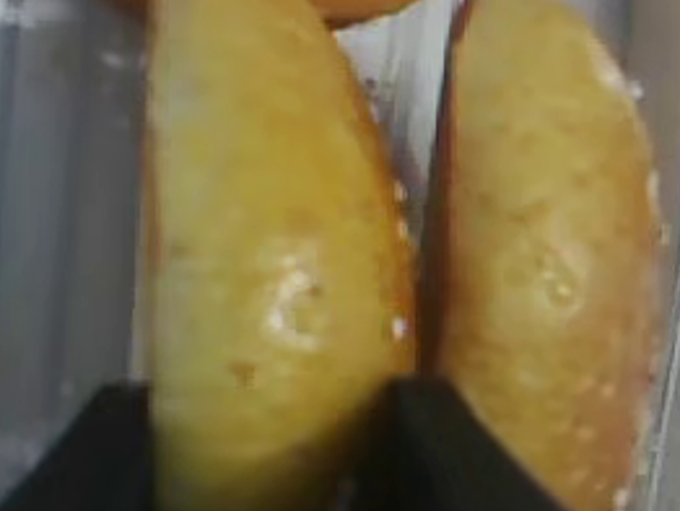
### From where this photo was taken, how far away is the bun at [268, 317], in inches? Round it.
Looks like 4 in.

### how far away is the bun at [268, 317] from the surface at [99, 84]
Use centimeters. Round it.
Best guess: 9 cm.

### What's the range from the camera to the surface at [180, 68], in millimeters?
126 mm or so.

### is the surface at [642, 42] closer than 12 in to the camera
yes

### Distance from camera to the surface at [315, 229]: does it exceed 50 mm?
yes

